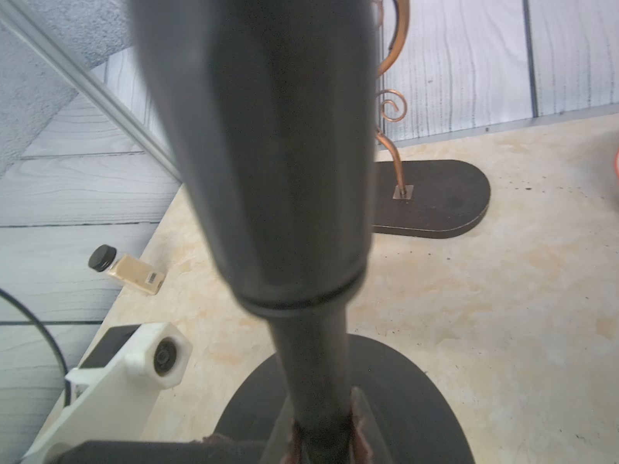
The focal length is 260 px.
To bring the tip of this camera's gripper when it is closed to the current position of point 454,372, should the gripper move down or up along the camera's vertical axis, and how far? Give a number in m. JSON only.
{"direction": "down", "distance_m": 0.078}

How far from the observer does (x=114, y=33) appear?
47.8 cm

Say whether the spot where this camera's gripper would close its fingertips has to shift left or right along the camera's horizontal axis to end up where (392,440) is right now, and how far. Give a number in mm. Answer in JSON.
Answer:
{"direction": "right", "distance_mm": 28}

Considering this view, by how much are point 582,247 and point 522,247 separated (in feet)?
0.18

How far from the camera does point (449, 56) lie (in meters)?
0.38

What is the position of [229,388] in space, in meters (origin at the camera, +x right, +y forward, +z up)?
(-0.104, 0.343, -0.194)

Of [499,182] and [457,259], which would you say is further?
[499,182]

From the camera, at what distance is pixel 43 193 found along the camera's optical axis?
48.4cm

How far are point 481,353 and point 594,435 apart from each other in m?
0.09

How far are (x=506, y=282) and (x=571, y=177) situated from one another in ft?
0.53

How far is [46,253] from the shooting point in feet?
1.56

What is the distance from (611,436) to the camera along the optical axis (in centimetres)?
18.3

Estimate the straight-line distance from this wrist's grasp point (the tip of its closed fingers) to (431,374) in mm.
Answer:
222

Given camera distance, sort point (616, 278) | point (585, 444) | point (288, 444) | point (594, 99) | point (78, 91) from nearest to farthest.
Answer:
point (288, 444) → point (585, 444) → point (616, 278) → point (594, 99) → point (78, 91)

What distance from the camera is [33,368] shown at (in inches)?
17.42

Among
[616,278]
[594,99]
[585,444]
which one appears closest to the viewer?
[585,444]

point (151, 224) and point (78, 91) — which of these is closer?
point (78, 91)

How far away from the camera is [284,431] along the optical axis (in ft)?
0.23

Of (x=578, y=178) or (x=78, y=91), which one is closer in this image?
(x=578, y=178)

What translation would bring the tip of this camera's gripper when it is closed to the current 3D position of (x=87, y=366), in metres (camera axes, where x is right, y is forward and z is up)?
(-0.143, 0.073, -0.021)

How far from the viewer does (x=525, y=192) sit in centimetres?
31.8

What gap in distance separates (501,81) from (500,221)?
0.21 metres

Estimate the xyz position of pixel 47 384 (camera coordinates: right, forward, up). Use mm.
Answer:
(-438, 453, -239)

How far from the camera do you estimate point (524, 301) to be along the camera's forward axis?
257mm

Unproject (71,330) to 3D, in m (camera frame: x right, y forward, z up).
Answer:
(-0.426, 0.490, -0.166)

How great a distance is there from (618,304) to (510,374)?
11.9 cm

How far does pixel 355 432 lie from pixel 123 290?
24.63 inches
